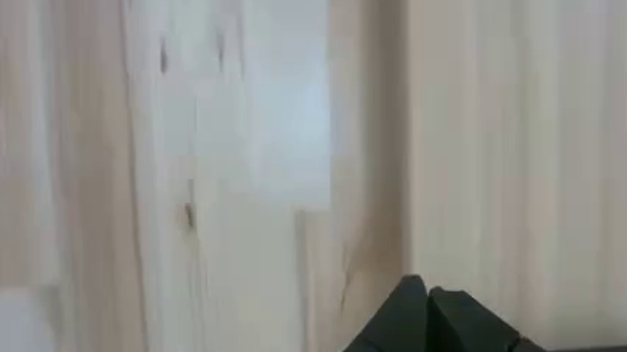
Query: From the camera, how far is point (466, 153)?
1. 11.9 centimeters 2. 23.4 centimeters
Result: 2
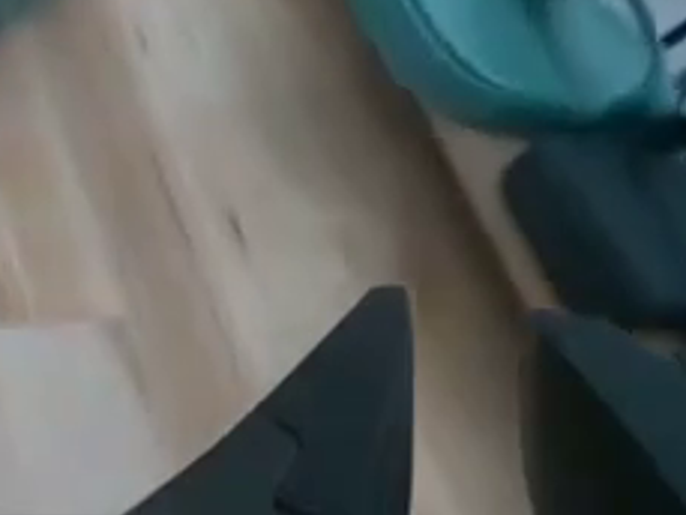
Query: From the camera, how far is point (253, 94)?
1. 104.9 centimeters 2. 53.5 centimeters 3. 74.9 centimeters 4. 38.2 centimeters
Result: 4
